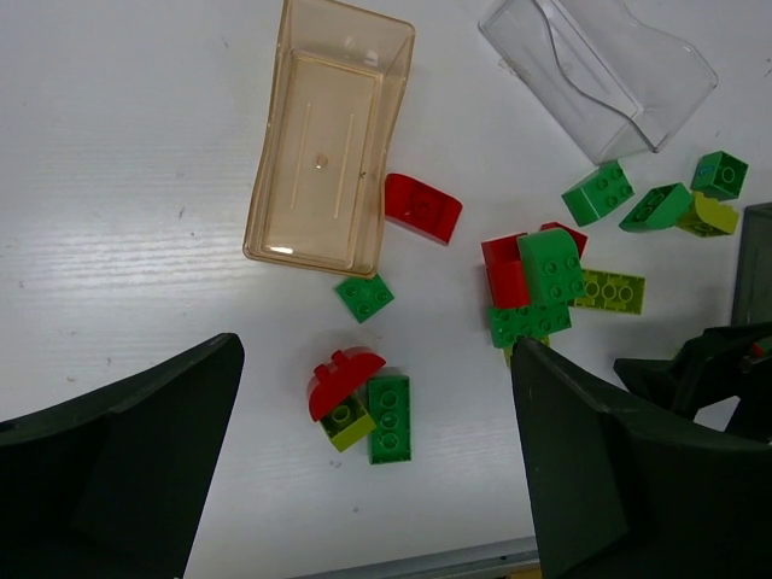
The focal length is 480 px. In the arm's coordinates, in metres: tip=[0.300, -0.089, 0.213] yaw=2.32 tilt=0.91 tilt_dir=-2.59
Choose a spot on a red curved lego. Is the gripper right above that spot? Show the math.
Red curved lego: pixel (352, 367)
Spot straight below the gripper: (310, 317)
Offset right in the image ≈ 0.026 m
Offset up in the image ≈ -0.034 m
Image right, in the arm's axes = (cos(yaw), sin(yaw)) = (cos(2.32), sin(2.32)) = (-0.681, 0.732)
Image up, in the arm's axes = (-sin(yaw), cos(yaw)) = (-0.732, -0.681)
Move = offset right × image right + offset up × image up = 0.026 × (-0.681, 0.732) + (-0.034) × (-0.732, -0.681) = (0.007, 0.042) m
Target = tip + move = (0.300, -0.089) + (0.007, 0.042) = (0.307, -0.047) m
Distance to move = √(0.007² + 0.042²) = 0.043 m
Lined up (within 0.02 m)? 0.043 ≥ 0.02, so no
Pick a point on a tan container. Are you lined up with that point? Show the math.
Tan container: pixel (344, 57)
Spot straight below the gripper: (310, 317)
Offset right in the image ≈ 0.021 m
Offset up in the image ≈ 0.185 m
Image right, in the arm's axes = (cos(yaw), sin(yaw)) = (cos(2.32), sin(2.32)) = (-0.681, 0.732)
Image up, in the arm's axes = (-sin(yaw), cos(yaw)) = (-0.732, -0.681)
Move = offset right × image right + offset up × image up = 0.021 × (-0.681, 0.732) + 0.185 × (-0.732, -0.681) = (-0.150, -0.111) m
Target = tip + move = (0.300, -0.089) + (-0.150, -0.111) = (0.150, -0.200) m
Distance to move = √((-0.150)² + (-0.111)²) = 0.187 m
Lined up (within 0.02 m)? 0.187 ≥ 0.02, so no
